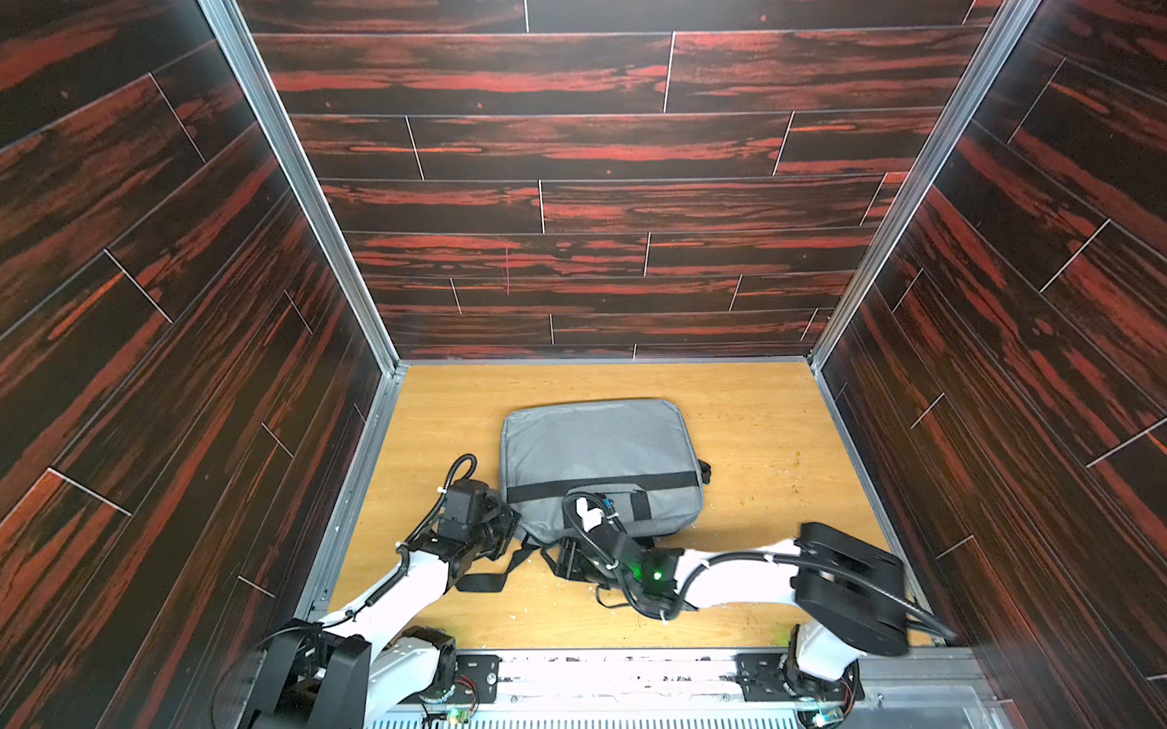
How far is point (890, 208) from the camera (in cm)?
92.1
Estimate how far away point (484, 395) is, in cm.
116.6
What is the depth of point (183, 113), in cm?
61.9
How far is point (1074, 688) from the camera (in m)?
0.616
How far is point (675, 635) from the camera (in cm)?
80.4
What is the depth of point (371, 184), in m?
0.885
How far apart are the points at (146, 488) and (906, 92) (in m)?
1.299
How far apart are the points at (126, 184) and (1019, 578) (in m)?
1.347
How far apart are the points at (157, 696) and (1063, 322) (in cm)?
131.0
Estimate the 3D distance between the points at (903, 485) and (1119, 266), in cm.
51.5
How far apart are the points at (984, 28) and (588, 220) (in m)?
0.695
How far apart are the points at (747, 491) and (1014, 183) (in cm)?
67.8
